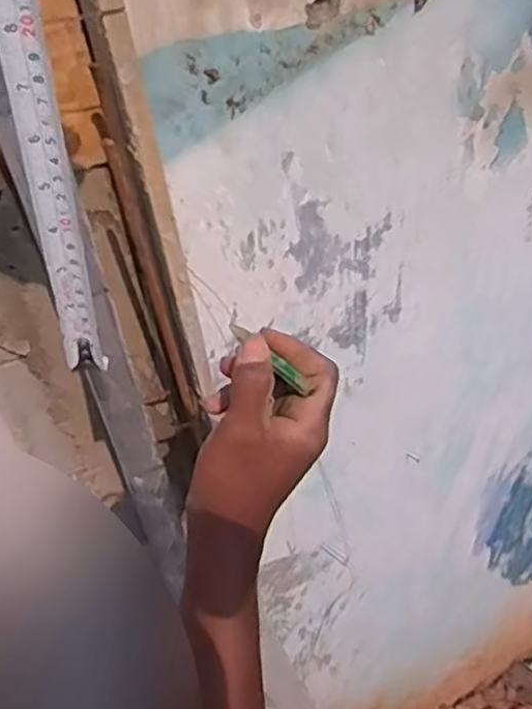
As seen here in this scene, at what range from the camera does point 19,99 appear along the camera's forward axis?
32.9 cm

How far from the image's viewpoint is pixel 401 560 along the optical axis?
1.713 m

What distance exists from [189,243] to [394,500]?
87.6 centimetres

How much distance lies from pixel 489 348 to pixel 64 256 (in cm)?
102.3

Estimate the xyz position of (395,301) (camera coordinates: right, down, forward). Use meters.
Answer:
(0.207, -0.084, 1.112)

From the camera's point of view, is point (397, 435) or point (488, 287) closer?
point (488, 287)

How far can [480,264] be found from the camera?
1.147 metres

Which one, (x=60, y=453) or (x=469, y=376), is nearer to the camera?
(x=60, y=453)

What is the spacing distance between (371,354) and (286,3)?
579 millimetres

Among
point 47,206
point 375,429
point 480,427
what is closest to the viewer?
point 47,206

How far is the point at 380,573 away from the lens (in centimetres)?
172.5

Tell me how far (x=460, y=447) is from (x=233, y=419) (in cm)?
119.3

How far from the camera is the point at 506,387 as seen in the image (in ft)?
4.619

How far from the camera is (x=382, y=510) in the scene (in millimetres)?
1508

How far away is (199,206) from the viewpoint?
2.746 ft

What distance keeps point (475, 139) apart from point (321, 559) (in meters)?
0.951

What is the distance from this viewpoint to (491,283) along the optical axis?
1182 mm

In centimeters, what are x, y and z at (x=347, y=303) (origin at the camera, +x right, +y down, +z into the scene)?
(12.4, -7.7, 106.8)

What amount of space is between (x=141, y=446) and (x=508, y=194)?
759mm

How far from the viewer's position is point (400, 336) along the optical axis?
3.792ft

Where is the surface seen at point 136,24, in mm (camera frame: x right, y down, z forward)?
(-126, -320, 685)

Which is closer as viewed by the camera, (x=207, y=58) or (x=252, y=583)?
(x=252, y=583)

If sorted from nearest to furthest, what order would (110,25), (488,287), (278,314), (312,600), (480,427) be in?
(110,25) → (278,314) → (488,287) → (480,427) → (312,600)
